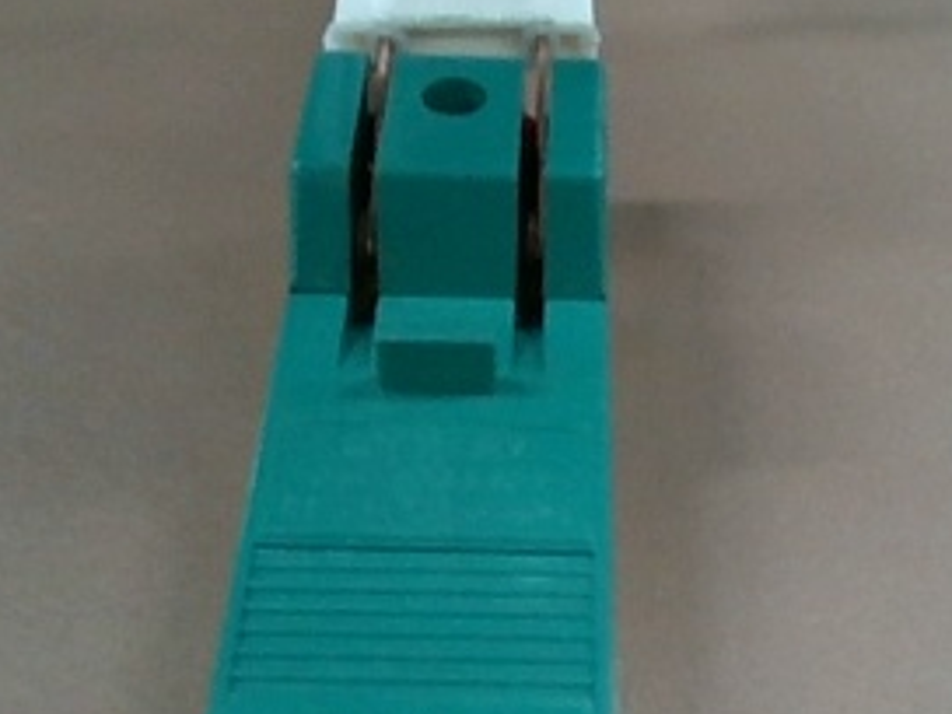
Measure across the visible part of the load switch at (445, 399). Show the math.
Actual size ≈ 4.3 cm
Edge pixels: (267, 399), (610, 399)
Size in pixels = 610 − 267 = 343 px
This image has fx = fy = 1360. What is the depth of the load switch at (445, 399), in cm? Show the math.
Depth = focal length × actual size / size in pixels = 1360 × 4.3 / 343 = 17.0 cm
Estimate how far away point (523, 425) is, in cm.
16.8
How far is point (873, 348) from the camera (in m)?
0.222
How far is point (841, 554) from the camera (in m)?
0.194
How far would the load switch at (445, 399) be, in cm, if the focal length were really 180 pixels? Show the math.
Depth = focal length × actual size / size in pixels = 180 × 4.3 / 343 = 2.3 cm
